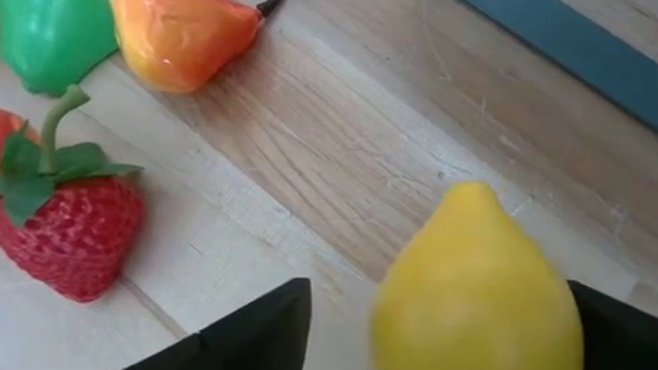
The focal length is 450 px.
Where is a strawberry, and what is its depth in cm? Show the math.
Location: (63, 214)
Edge pixels: (5, 141), (122, 261)
Span in pixels = √((122 − 5)² + (261 − 141)²) = 168 px
Actual span ≈ 4.1 cm
Depth = focal length × actual span ÷ span in pixels = 450 × 4.1 ÷ 168 = 11.0 cm
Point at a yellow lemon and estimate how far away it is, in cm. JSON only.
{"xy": [475, 318], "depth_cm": 8.0}
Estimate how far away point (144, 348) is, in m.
0.124
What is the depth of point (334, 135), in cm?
12.6
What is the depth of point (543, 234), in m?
0.118
